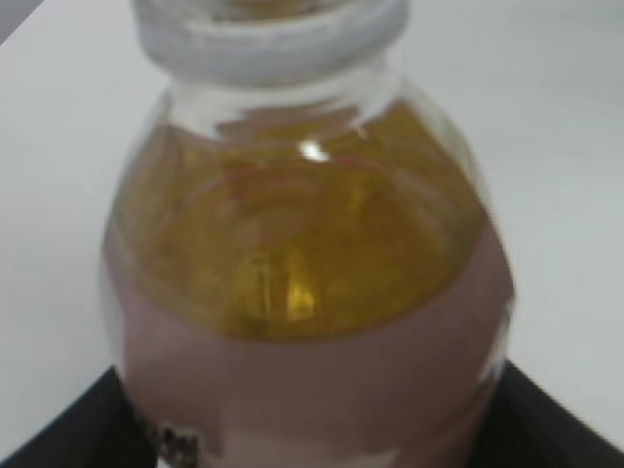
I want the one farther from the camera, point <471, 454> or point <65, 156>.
Point <65, 156>
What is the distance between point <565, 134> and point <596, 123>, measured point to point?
About 1.6 centimeters
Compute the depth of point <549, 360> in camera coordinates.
About 25.9 centimeters
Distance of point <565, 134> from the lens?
About 32.6 centimeters
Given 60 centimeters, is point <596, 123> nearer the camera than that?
Yes
